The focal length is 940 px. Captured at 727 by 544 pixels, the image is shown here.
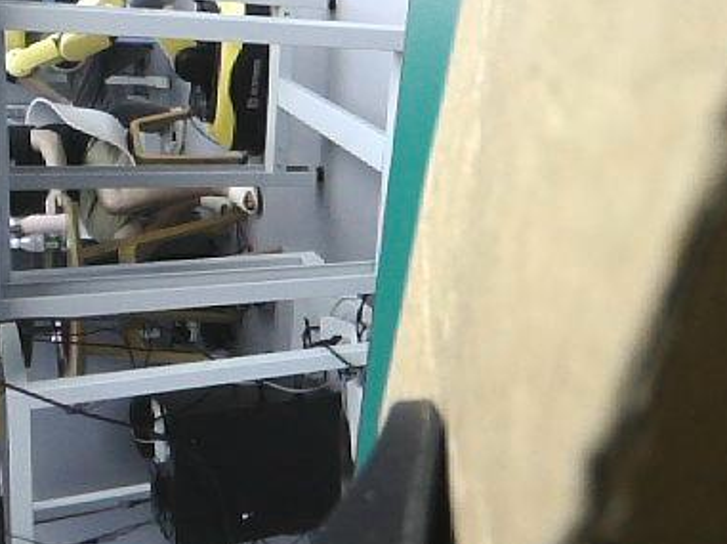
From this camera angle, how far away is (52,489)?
3.014 meters

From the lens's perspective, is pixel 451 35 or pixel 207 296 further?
pixel 207 296

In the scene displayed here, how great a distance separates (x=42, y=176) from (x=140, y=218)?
0.517 meters

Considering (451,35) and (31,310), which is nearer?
(451,35)

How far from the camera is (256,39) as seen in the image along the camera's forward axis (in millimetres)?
2013

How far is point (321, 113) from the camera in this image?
2820mm

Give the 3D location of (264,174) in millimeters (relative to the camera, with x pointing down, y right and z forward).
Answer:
(-339, -342, 3293)

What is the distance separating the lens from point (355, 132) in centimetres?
259.1

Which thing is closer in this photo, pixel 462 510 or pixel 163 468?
pixel 462 510

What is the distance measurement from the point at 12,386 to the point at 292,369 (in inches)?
23.41

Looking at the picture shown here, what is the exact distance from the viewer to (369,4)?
2.731m

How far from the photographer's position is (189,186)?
3.435 m

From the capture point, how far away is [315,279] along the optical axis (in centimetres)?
230.8

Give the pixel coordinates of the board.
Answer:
[642,193]

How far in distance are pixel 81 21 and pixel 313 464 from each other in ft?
3.968

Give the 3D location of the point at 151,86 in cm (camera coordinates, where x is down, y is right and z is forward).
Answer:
(-78.5, -88.8, 404.3)

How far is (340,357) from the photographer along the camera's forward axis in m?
2.262

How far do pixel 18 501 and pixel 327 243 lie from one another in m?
1.314
